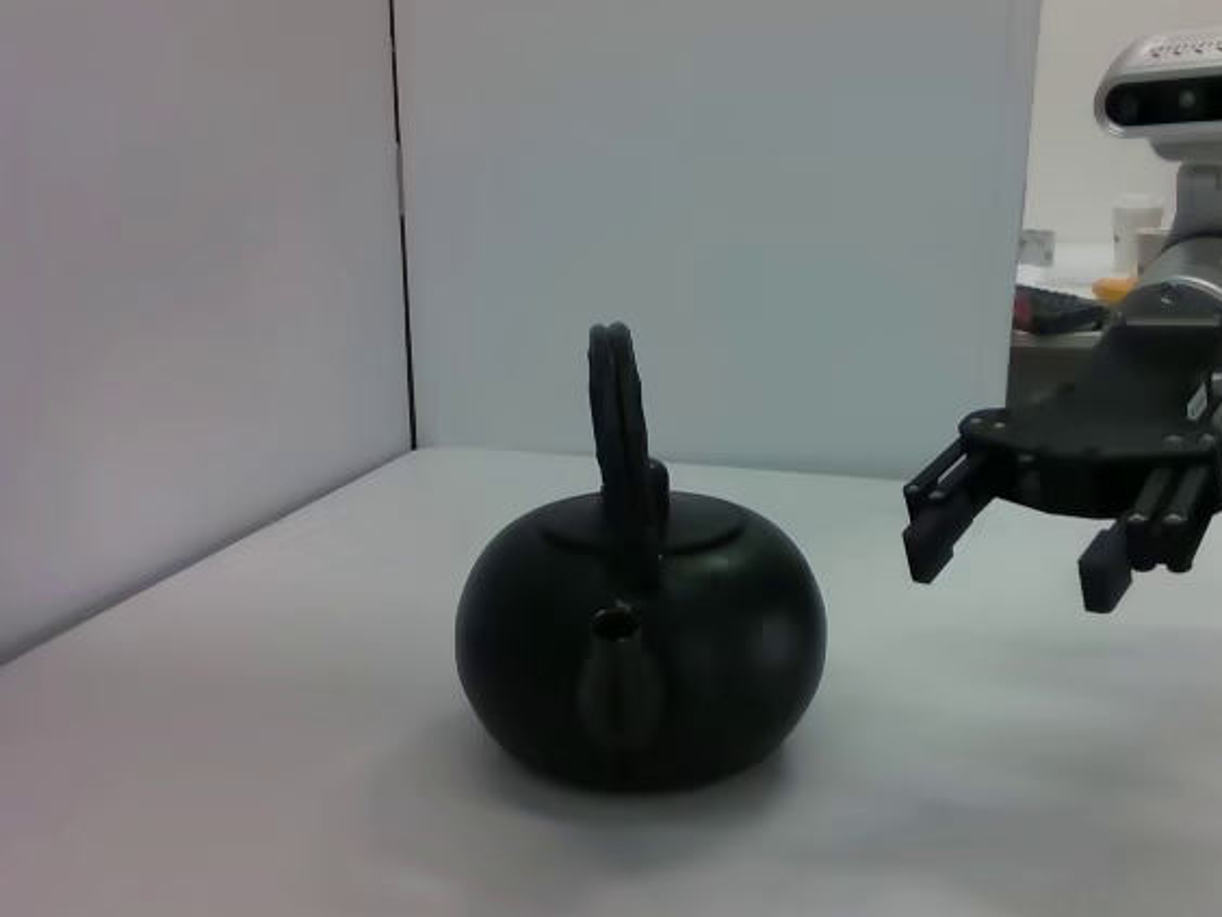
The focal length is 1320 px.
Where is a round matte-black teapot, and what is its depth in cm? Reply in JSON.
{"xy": [642, 636], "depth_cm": 41.7}
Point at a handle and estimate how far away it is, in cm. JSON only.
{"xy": [633, 480], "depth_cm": 41.9}
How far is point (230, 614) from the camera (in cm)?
62.5
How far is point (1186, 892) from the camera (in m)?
0.405
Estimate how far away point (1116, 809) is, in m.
0.452
